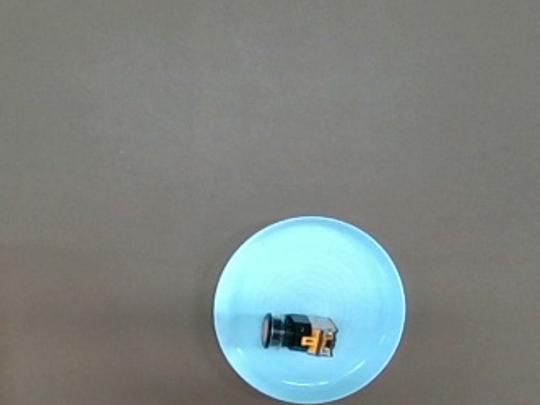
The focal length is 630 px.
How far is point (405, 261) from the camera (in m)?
0.620
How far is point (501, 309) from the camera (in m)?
0.627
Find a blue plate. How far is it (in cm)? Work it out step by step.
Position in the image: (317, 265)
Opposite edges: (242, 377), (376, 242)
Span in pixels = √((376 − 242)² + (377 − 242)²) = 190 px
Physical span ≈ 18.5 cm
Distance = focal length × physical span ÷ span in pixels = 630 × 18.5 ÷ 190 = 61.3 cm
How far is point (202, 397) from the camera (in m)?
0.643
